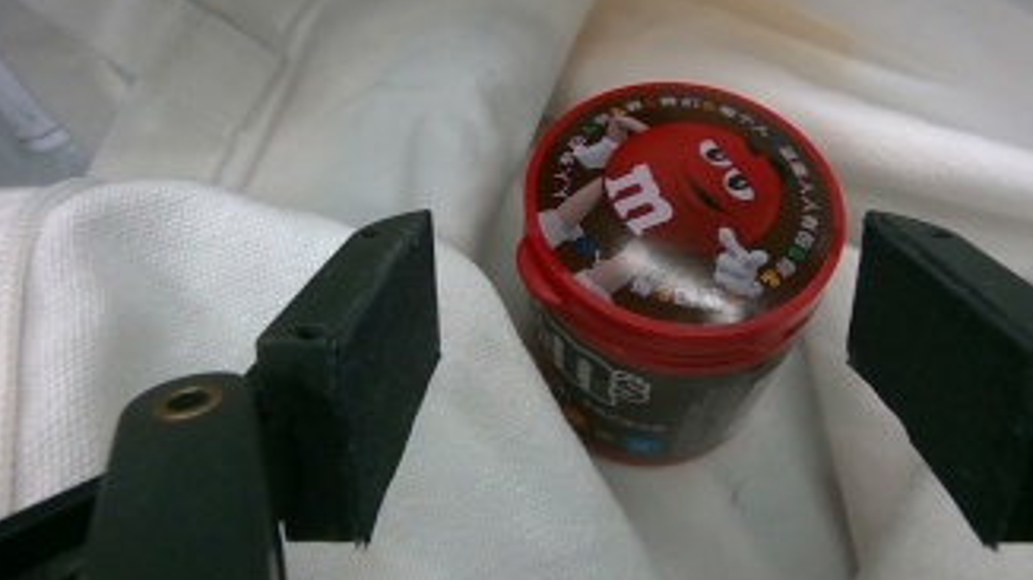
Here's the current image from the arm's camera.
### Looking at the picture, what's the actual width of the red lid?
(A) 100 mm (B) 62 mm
(B)

